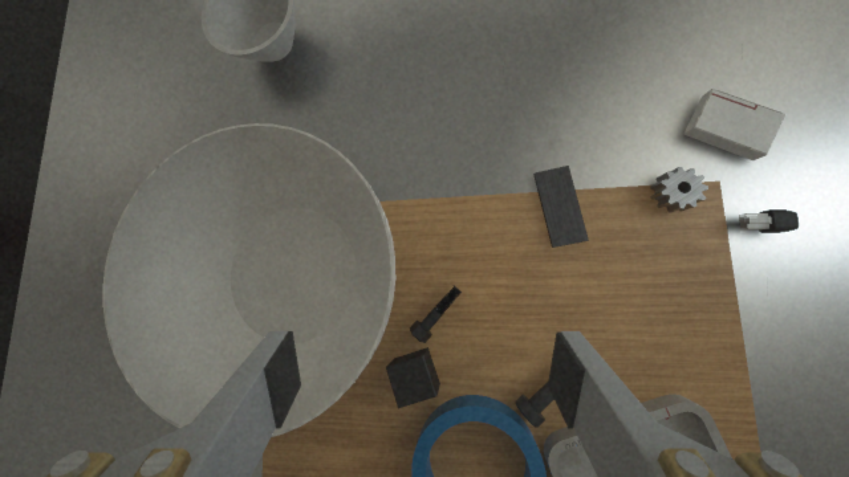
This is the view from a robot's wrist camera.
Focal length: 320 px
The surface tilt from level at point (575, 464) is 0 degrees.
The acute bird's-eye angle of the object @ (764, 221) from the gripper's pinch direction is 1 degree.
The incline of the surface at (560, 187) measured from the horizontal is 0 degrees.
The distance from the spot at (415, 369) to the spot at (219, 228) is 8.5 in.
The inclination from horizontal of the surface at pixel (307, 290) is 0 degrees.
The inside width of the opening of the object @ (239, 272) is 8.5 in.
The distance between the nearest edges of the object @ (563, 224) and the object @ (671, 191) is 2.3 in.
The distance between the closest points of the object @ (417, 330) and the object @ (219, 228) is 1.3 in.
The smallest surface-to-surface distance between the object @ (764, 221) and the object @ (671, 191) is 1.3 in.
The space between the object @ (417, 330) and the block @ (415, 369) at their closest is 0.2 in.
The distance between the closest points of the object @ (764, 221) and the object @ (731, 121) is 1.7 in.
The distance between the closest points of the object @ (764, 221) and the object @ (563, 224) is 4.4 in.
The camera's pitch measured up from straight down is 11 degrees.
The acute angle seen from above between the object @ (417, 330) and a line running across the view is 49 degrees.
